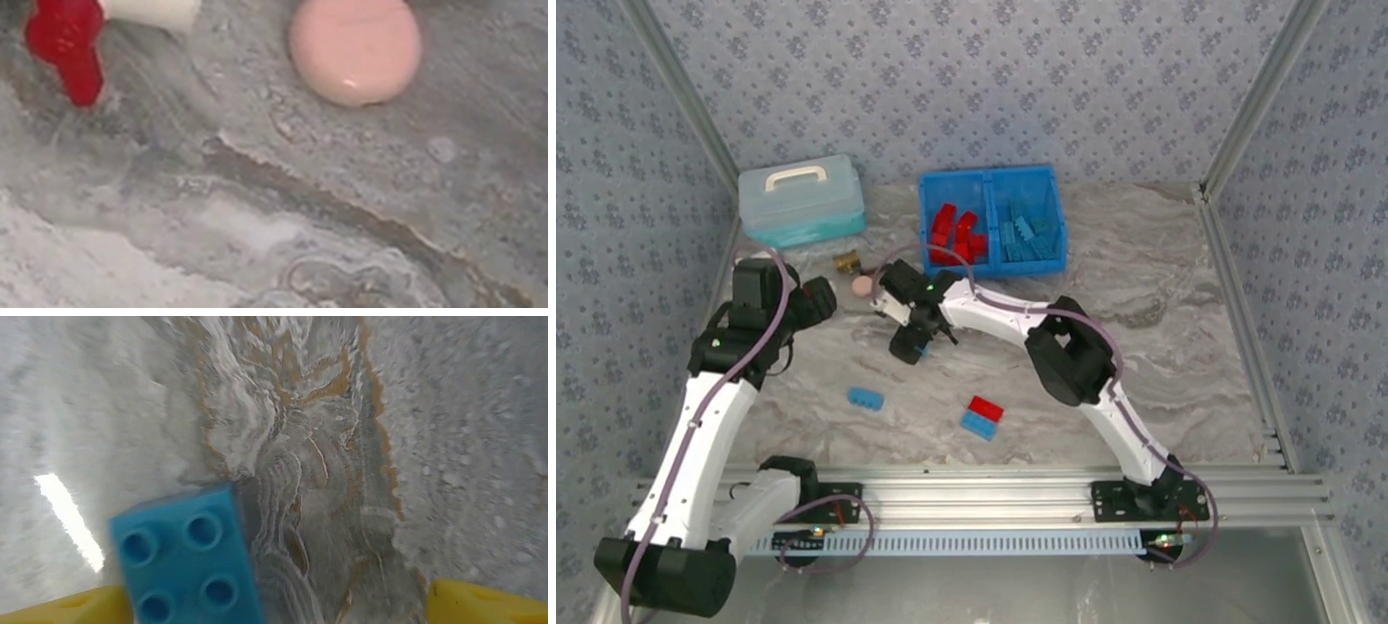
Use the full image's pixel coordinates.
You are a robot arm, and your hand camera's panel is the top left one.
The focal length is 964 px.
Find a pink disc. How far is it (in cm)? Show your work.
Position in the image: (356, 40)
Edge pixels: (289, 41), (421, 41)
Span in the image = 421 - 289 = 132 px
True span: about 4.9 cm
Depth = focal length * true span / span in the image = 964 * 4.9 / 132 = 35.8 cm
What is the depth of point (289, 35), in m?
0.36
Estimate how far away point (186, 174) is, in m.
0.34
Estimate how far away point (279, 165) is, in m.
0.35
